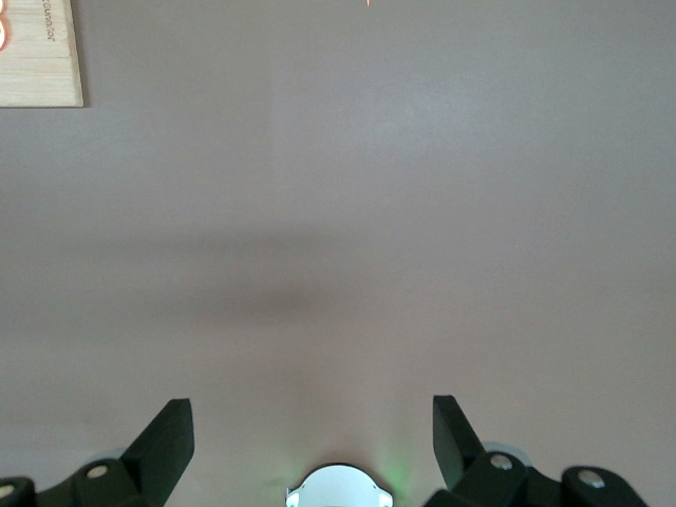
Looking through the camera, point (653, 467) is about 0.71 metres away.
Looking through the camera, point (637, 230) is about 0.61 metres away.
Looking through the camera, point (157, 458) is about 0.12 metres away.
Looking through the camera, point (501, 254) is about 0.63 metres away.
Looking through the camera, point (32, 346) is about 0.68 metres away.
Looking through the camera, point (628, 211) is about 0.61 metres away.
